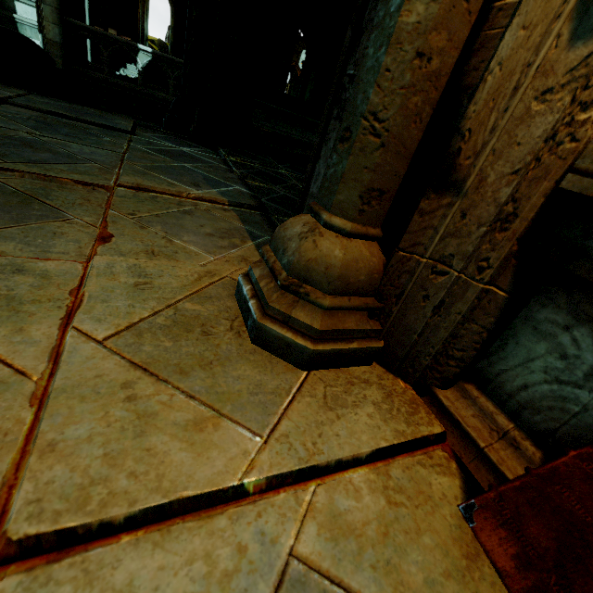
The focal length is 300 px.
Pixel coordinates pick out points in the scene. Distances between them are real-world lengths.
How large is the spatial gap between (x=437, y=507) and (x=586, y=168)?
0.80 meters

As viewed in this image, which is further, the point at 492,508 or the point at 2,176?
the point at 2,176

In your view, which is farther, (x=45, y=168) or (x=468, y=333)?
(x=45, y=168)

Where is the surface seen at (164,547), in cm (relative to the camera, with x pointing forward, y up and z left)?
(50, -42, 22)

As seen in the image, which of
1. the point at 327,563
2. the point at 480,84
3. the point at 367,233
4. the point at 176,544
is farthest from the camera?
the point at 367,233

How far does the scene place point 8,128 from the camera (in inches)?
83.2

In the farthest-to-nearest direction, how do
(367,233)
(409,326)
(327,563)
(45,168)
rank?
(45,168) > (409,326) > (367,233) > (327,563)

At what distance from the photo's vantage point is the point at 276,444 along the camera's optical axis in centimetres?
67

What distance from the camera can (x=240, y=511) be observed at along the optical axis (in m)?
0.57

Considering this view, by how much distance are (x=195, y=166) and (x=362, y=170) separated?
2279 millimetres

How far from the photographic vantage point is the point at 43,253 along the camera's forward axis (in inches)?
43.3

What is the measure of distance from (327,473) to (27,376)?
2.35 ft

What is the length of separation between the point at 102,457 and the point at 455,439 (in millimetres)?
921

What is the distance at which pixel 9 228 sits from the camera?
3.84 ft

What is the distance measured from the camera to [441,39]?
642mm

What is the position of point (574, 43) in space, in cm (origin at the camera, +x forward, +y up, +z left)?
(59, 50, -55)

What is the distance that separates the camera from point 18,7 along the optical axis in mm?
12281

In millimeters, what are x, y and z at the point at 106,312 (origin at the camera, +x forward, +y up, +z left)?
(856, -47, 550)

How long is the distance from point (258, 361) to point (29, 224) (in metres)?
1.17

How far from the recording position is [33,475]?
19.6 inches

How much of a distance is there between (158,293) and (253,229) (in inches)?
38.3

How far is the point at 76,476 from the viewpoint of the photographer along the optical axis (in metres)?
0.51

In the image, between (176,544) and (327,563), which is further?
(327,563)
